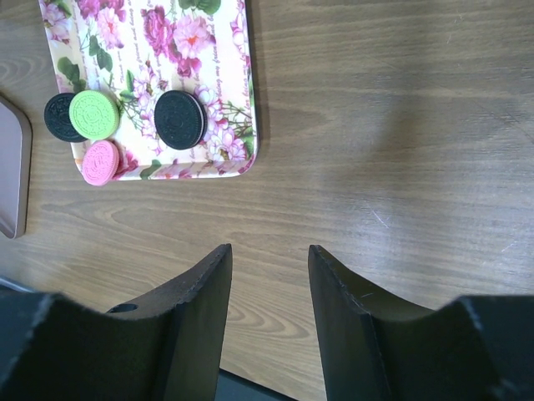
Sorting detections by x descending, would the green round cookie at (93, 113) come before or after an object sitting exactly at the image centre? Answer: after
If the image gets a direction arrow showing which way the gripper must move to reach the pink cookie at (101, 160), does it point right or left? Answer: left
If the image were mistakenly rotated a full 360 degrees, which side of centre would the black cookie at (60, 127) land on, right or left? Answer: left
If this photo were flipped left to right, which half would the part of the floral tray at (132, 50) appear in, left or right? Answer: right
